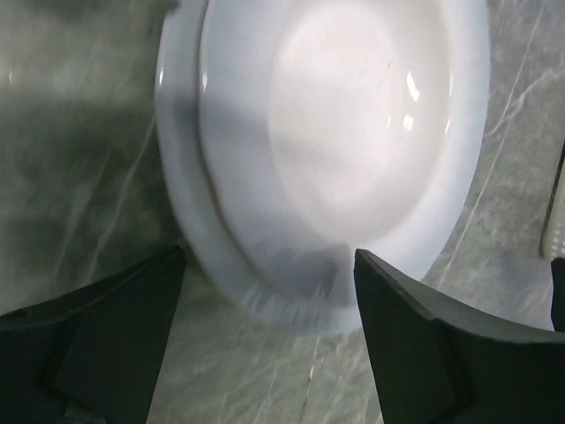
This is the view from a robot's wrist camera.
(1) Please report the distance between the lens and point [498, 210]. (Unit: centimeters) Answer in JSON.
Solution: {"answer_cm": 36.9}
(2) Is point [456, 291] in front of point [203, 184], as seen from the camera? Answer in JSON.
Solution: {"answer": false}
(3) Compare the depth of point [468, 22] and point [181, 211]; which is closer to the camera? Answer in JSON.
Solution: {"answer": "point [181, 211]"}
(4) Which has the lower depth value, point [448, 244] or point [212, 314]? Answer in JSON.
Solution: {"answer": "point [212, 314]"}
